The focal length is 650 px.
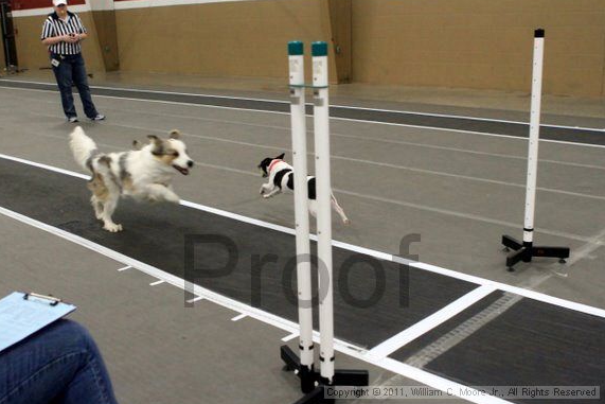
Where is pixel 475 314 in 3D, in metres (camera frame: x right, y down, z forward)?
(1.01, 0.66, 3.79)

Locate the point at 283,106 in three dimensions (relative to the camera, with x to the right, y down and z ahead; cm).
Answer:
(-36, -178, 1207)

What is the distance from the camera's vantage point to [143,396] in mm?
3035

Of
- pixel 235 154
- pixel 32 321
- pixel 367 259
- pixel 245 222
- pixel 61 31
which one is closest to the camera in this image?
pixel 32 321

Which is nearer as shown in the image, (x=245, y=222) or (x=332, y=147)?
(x=245, y=222)

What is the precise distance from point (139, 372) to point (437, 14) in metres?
12.0

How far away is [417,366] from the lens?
10.6ft

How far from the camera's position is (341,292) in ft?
13.6

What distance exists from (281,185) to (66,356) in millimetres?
3657

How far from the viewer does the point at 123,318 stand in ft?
12.6

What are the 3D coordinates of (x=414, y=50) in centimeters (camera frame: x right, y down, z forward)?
(246, -332, 1422)

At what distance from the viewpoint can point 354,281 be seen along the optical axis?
4.33 meters

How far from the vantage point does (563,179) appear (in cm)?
667

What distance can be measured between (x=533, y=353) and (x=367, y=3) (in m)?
12.6

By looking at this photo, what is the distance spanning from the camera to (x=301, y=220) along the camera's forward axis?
2914 millimetres

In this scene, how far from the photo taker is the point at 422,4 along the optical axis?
1382 cm

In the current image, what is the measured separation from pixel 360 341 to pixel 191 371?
920mm

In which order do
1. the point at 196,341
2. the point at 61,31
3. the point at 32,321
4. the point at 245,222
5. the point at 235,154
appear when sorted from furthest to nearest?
the point at 61,31 → the point at 235,154 → the point at 245,222 → the point at 196,341 → the point at 32,321

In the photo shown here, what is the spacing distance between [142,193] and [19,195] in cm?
210

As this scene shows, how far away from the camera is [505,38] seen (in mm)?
12673

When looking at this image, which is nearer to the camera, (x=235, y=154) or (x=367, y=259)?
(x=367, y=259)

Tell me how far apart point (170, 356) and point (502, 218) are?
330 cm

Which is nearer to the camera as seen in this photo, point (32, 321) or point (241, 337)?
point (32, 321)
